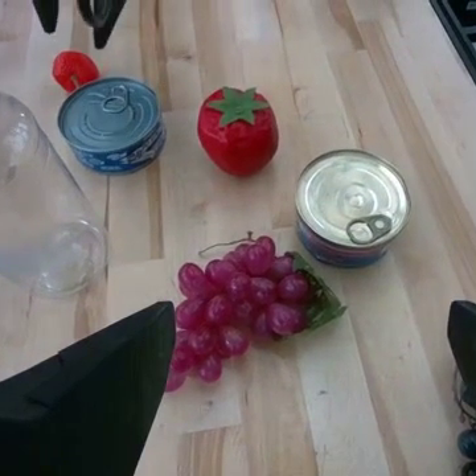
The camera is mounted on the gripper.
Prompt: So how far away from us is the can located at [353, 198] in this picture? Give it in cm.
Response: Approximately 31.5 centimetres.

Prompt: side-to-side offset of the can located at [353, 198] from fingertips
Give it in cm.
Response: 4.6 centimetres to the right to line up with the can located at [353, 198].

